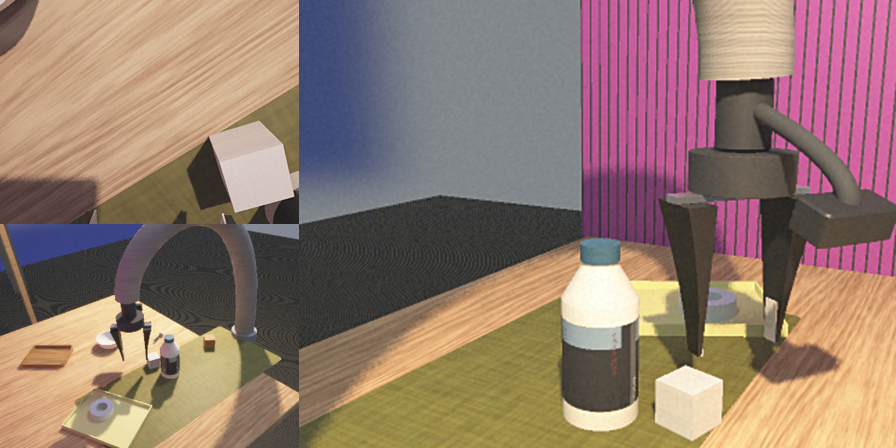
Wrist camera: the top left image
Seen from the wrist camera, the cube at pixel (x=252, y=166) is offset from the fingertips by 5.2 centimeters right.
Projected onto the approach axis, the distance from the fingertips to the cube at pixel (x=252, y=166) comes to 0.9 centimeters.
